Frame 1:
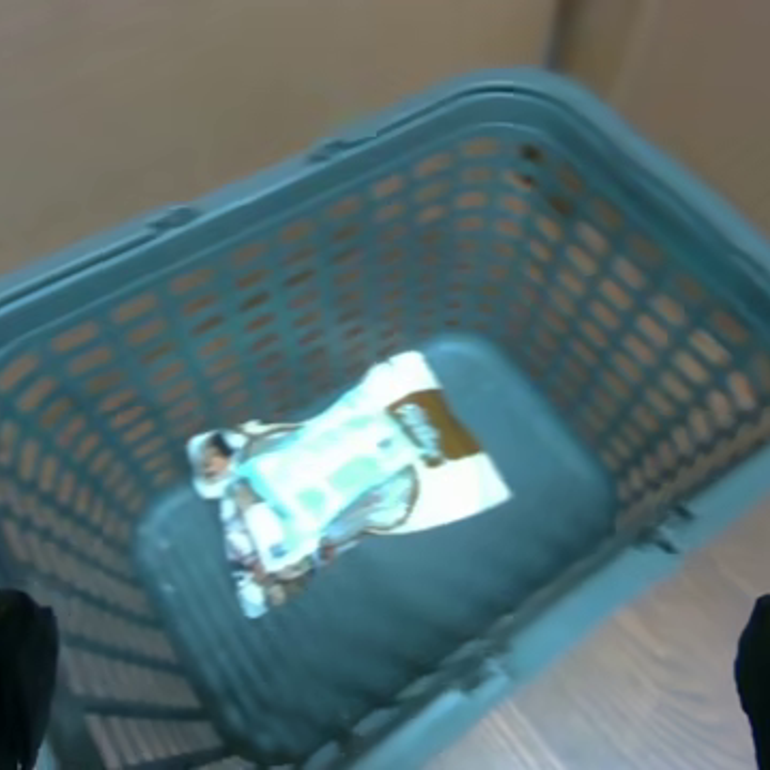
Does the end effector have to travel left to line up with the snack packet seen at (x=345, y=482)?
yep
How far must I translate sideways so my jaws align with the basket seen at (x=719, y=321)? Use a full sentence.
To be in line with the basket seen at (x=719, y=321), the fingertips should slide 20.3 cm right.
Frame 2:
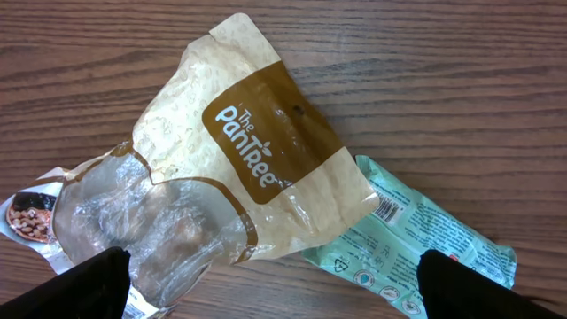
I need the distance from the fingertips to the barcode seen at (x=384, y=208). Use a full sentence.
Right now, the barcode seen at (x=384, y=208) is 10.8 cm from the gripper tips.
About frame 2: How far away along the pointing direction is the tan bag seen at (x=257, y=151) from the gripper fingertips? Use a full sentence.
Looking down the gripper's axis, the fingertips are behind the tan bag seen at (x=257, y=151) by 8.2 cm.
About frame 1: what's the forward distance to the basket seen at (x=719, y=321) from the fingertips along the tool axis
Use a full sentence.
The fingertips would come level with the basket seen at (x=719, y=321) after a forward move of 31.6 cm.
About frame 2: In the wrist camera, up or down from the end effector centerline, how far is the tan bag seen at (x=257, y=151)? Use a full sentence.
In the gripper frame, the vertical correction needed to align with the tan bag seen at (x=257, y=151) is 0.5 cm up.
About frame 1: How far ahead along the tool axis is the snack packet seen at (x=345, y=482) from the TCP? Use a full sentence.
The gripper's remaining advance to be level with the snack packet seen at (x=345, y=482) is 36.0 cm.
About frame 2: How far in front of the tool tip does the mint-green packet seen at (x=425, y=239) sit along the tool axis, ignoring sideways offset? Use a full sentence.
For the fingertips to be even with the mint-green packet seen at (x=425, y=239), the arm must advance 7.1 cm.
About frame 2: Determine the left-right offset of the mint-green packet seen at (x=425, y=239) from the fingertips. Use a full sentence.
Measured left/right from the fingertips, the mint-green packet seen at (x=425, y=239) sits 9.1 cm right.
